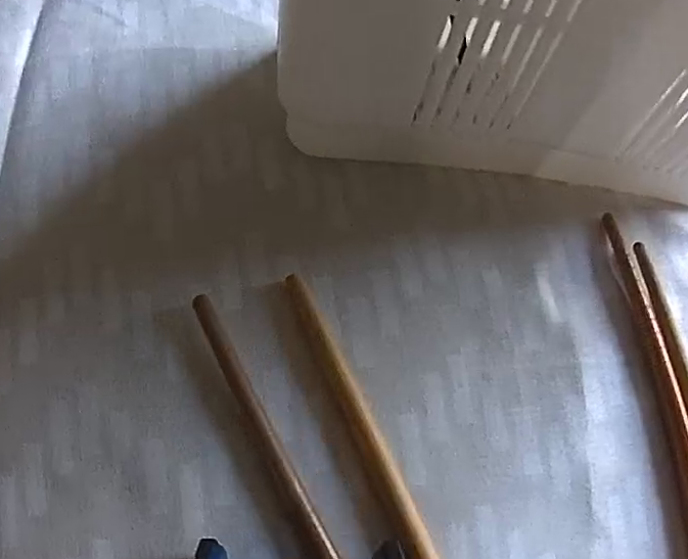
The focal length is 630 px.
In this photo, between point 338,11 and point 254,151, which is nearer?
point 338,11

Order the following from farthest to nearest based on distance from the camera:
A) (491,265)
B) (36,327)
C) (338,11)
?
(491,265) > (36,327) > (338,11)

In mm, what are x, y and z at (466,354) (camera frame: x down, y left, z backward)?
(17, -29, -148)

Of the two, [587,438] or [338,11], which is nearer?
[338,11]

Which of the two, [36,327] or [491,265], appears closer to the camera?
[36,327]

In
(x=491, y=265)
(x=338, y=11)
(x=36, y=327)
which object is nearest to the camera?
(x=338, y=11)

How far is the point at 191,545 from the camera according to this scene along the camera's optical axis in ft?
0.399

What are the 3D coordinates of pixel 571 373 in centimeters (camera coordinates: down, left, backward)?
(2.2, -5.7, -15.0)

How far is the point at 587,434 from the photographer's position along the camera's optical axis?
0.144 metres

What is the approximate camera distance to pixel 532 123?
146 mm

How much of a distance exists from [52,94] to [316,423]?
0.401 feet

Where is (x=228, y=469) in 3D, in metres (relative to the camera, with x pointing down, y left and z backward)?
(0.041, 0.025, -0.129)

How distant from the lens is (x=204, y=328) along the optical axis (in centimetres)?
14.2

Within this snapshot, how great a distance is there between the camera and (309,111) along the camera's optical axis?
14.7cm

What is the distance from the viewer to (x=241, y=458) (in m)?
0.131

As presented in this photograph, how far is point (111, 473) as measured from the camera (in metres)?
0.126

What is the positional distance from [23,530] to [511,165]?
152mm

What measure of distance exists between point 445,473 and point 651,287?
0.268 ft

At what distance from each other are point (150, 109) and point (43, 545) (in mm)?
117

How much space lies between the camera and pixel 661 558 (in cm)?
13.3

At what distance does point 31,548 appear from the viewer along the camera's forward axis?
116 mm

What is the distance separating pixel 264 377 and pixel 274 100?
3.15 inches

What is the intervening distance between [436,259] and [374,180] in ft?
0.087
